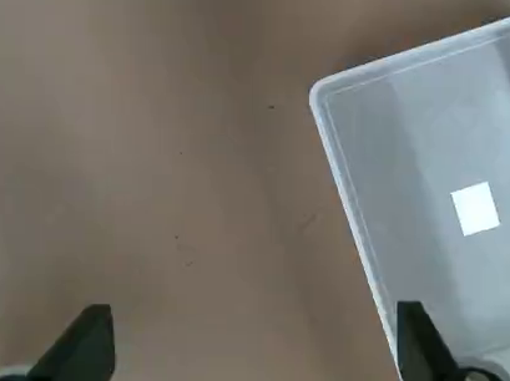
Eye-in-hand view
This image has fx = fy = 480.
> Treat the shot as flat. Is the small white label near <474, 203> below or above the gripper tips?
above
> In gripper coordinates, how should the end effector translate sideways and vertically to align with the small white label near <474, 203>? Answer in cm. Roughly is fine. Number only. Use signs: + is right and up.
[+19, -4]
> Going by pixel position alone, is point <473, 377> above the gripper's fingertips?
no
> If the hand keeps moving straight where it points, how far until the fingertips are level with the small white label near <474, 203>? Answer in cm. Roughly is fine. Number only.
30
